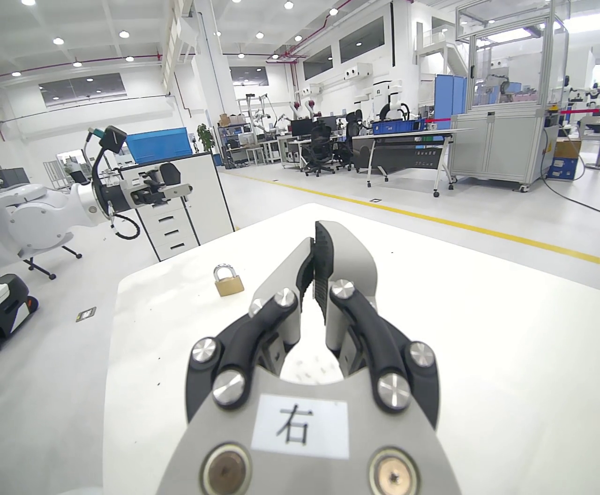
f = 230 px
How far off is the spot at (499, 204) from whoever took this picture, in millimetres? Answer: approximately 2086 millimetres
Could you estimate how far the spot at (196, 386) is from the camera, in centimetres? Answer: approximately 6.3 centimetres
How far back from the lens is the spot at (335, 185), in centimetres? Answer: approximately 357.8 centimetres
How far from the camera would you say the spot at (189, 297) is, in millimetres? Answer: approximately 437 millimetres
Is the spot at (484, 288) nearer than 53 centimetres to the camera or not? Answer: yes
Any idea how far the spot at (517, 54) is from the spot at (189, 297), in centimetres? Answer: approximately 385.3 centimetres
